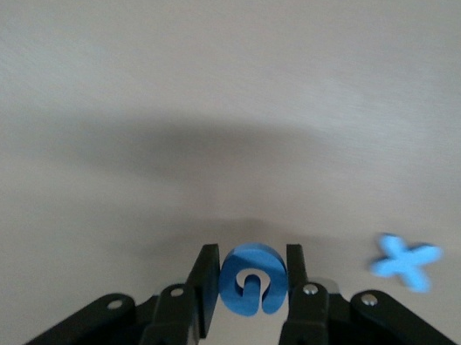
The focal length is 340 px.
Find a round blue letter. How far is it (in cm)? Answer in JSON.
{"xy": [251, 280], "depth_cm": 14.3}
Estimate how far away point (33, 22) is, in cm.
19.8
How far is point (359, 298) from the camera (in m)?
0.110
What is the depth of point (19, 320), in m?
0.204
